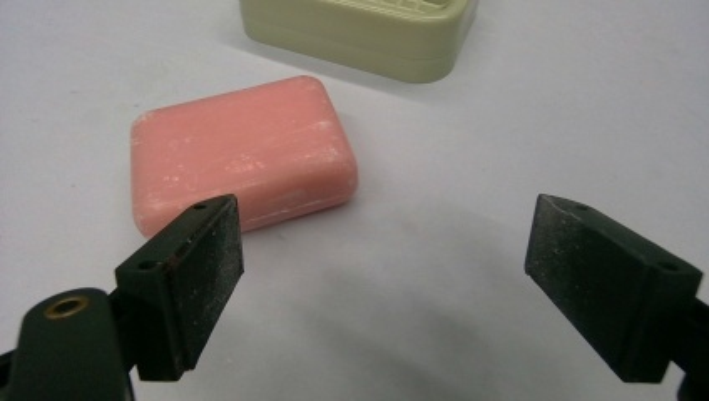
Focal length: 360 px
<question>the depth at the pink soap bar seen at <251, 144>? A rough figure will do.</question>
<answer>0.13 meters</answer>
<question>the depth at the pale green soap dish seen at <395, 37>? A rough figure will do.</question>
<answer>0.17 meters</answer>
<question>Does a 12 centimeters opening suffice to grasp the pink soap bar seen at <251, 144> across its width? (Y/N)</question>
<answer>Y</answer>
